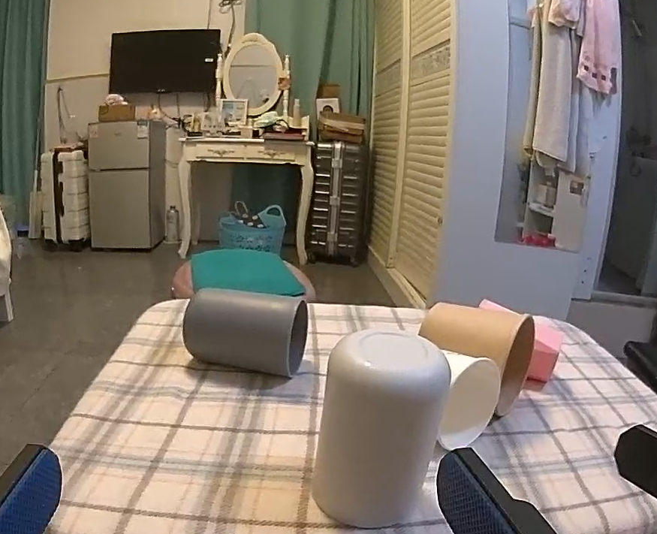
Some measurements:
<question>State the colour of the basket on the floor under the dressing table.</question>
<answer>The basket is light blue.</answer>
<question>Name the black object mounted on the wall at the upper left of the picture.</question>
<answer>a flat-screen TV</answer>
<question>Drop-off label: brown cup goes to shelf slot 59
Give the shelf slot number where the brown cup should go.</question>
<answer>slot 59</answer>
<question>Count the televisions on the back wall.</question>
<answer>There is one television on the back wall.</answer>
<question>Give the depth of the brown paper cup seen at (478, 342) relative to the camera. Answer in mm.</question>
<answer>approx. 356 mm</answer>
